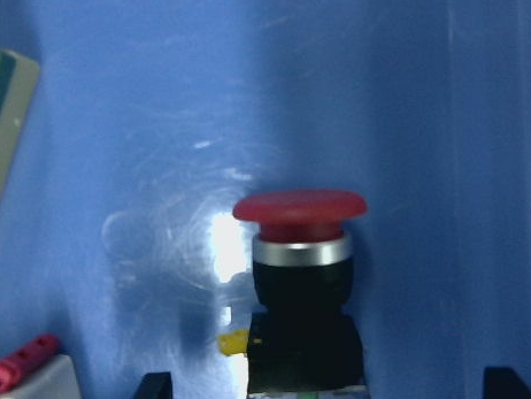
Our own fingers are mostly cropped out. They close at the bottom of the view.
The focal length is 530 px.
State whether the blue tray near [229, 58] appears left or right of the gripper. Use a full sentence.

To grasp the blue tray near [229, 58], the jaws have to slide left.

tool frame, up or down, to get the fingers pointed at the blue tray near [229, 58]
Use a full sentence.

To aim directly at the blue tray near [229, 58], the end effector must shift, in its own frame, up.

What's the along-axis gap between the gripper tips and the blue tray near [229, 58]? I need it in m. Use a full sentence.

The fingertips would draw level with the blue tray near [229, 58] after a forward move of 0.017 m.

